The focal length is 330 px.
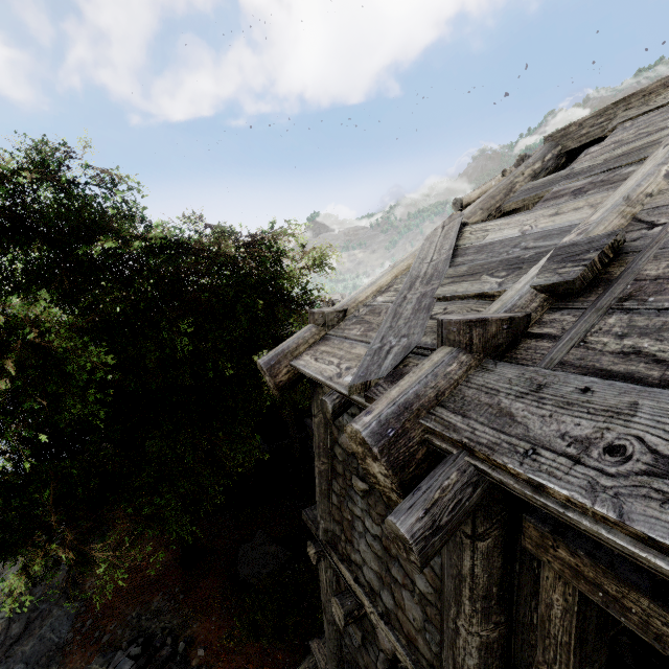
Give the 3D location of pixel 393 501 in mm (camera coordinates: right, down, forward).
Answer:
(343, 969, 1944)

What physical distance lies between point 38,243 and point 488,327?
331 inches

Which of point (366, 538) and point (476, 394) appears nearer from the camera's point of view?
point (476, 394)

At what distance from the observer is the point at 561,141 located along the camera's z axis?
580cm

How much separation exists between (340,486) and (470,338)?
10.6 ft

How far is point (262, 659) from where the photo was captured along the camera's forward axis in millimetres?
8352

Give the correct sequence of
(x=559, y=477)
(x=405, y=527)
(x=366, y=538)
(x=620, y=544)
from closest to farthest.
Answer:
(x=620, y=544) < (x=559, y=477) < (x=405, y=527) < (x=366, y=538)

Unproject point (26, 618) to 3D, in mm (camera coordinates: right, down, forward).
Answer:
(-10037, 9253, 10906)

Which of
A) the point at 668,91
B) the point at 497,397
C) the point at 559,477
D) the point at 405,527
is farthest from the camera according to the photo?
the point at 668,91

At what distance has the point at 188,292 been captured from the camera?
6762mm

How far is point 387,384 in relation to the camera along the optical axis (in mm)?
2336

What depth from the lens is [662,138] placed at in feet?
11.0

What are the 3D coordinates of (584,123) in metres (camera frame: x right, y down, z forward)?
(4.08, -3.43, 5.45)

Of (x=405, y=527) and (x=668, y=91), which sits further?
(x=668, y=91)

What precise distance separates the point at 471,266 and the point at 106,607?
1577 cm

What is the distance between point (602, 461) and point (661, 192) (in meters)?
2.60

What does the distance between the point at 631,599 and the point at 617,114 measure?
6423 millimetres

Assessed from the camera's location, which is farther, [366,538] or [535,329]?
[366,538]

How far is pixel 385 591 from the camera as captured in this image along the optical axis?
142 inches

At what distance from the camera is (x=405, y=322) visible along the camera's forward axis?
297cm

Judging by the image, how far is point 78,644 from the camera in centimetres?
1016

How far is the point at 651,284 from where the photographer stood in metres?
1.83

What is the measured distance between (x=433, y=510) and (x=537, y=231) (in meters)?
2.98
